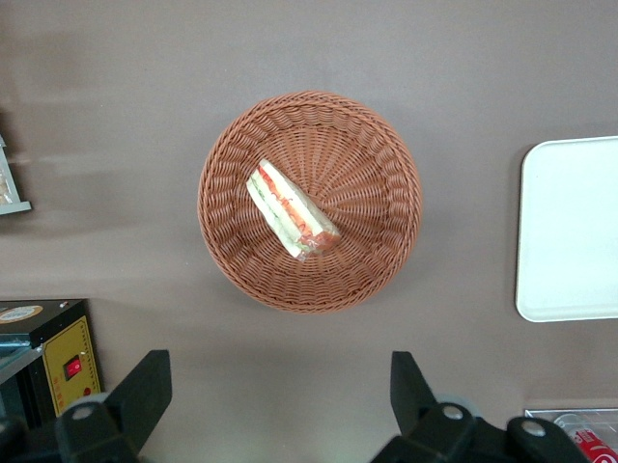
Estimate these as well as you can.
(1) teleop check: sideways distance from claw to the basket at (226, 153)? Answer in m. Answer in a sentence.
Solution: Centering the tool tip on the basket at (226, 153) calls for a sideways translation of 0.097 metres to the left.
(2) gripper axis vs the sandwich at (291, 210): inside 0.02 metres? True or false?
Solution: False
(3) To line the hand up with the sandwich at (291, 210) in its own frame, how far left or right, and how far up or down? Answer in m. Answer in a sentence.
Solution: The in-plane displacement from the gripper axis to the sandwich at (291, 210) amounts to 0.011 metres to the left and 0.035 metres up.
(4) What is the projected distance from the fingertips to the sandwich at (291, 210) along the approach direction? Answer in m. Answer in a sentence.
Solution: In the gripper's forward direction, the gap from the tips to the sandwich at (291, 210) measures 0.292 metres.
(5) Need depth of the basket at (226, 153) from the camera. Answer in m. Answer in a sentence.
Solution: Seen from the camera, the basket at (226, 153) lies at a depth of 0.486 metres.
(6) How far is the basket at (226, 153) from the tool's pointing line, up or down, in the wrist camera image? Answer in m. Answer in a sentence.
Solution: In end-effector coordinates, the vertical delta from the gripper's pointing axis to the basket at (226, 153) is 0.104 metres up.
